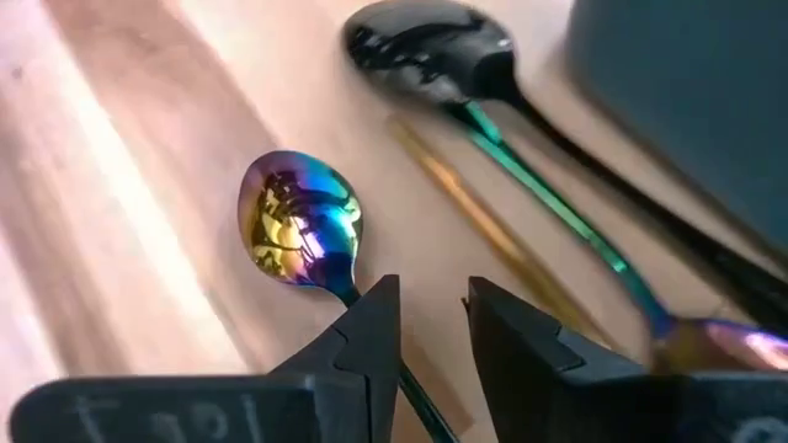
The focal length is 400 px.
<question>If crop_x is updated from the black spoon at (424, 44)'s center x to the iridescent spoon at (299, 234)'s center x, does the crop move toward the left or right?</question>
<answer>Left</answer>
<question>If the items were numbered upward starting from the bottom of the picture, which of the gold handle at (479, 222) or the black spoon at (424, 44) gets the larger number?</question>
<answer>The black spoon</answer>
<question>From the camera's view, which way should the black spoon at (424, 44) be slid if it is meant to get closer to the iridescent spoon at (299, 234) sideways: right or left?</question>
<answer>Left</answer>
